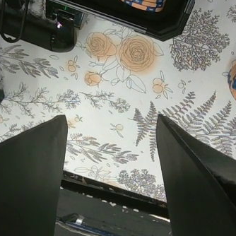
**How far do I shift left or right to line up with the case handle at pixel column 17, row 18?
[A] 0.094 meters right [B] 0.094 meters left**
B

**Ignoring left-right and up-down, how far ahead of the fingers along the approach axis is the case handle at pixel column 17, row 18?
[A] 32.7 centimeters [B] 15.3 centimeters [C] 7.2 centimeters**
B

